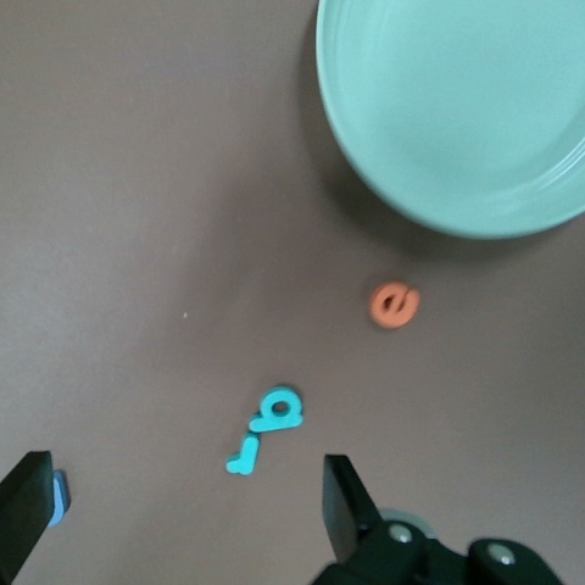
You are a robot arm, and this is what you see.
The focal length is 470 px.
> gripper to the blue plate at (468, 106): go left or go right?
right
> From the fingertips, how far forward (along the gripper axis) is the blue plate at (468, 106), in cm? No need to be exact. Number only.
11
